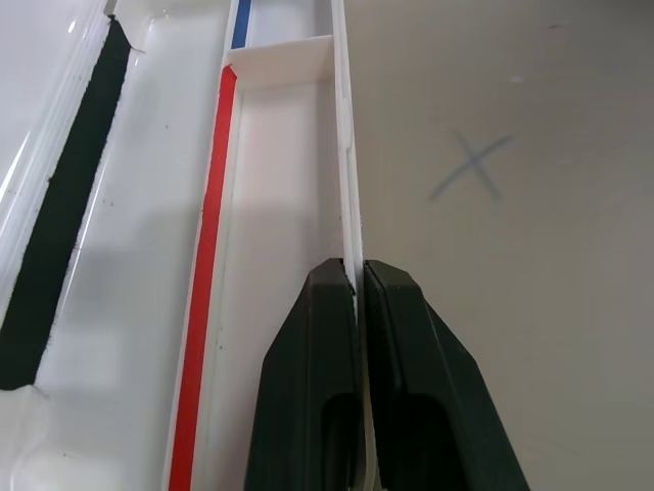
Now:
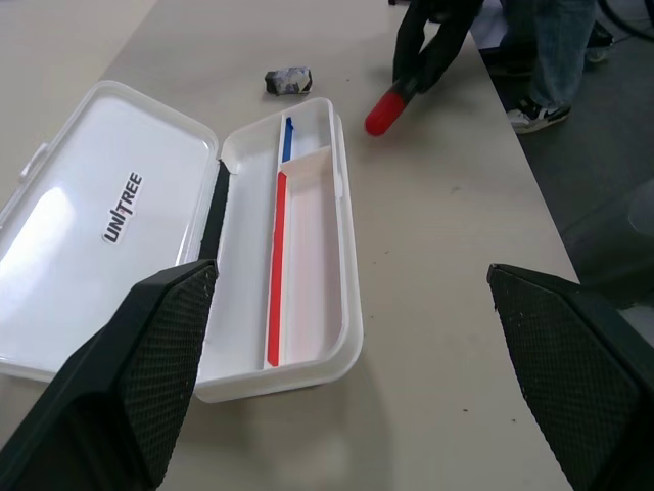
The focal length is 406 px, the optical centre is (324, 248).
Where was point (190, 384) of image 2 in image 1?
on the gripper
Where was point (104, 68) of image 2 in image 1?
out of view
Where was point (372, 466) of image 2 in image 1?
out of view
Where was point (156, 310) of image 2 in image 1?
on the gripper
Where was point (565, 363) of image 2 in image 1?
on the gripper
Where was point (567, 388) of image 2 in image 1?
on the gripper
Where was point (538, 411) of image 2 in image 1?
on the gripper
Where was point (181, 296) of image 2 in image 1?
on the gripper
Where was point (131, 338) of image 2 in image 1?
on the gripper
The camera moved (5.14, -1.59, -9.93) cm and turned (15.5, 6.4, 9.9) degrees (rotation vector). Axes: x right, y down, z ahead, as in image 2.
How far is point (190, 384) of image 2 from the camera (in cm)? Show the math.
Same point in image 1: it moves with the camera, so can't triangulate
Estimated depth ≈ 8.3 cm
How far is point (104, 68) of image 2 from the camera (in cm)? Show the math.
Same point in image 1: out of view, so can't triangulate
Estimated depth ≈ 45.6 cm
